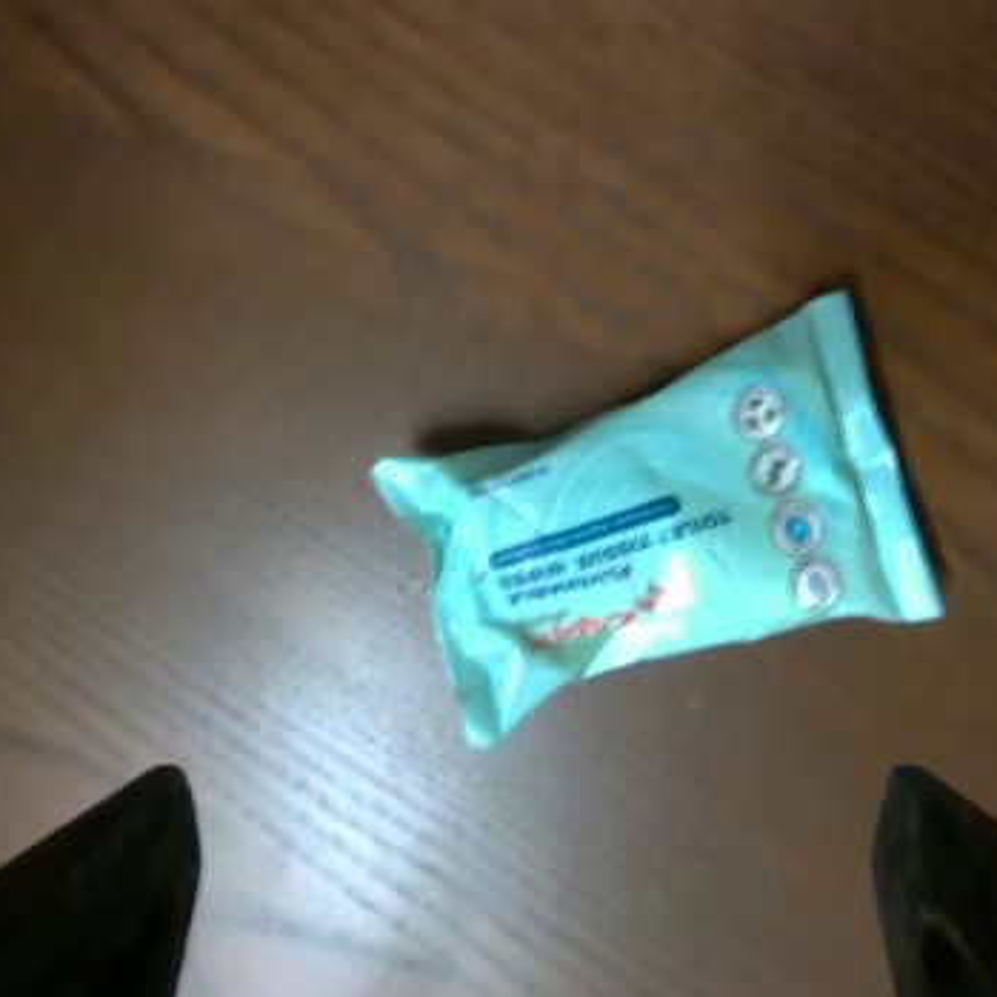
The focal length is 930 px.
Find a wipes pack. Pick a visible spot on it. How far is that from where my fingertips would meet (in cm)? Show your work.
Where the fingertips would meet: pixel (524, 850), depth ≈ 9.5 cm
Wipes pack: pixel (684, 529), depth ≈ 23.7 cm
Ahead = object depth - fingertip depth = 23.7 - 9.5 = 14.2 cm
Right of the fingertips ≈ 4.1 cm
Down from the fingertips ≈ -3.0 cm
Distance = √(ahead² + right² + down²) = √(14.2² + 4.1² + (-3.0)²) = 15.1 cm
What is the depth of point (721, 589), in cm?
24.0
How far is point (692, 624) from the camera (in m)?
0.243
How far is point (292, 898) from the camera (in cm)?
29.1
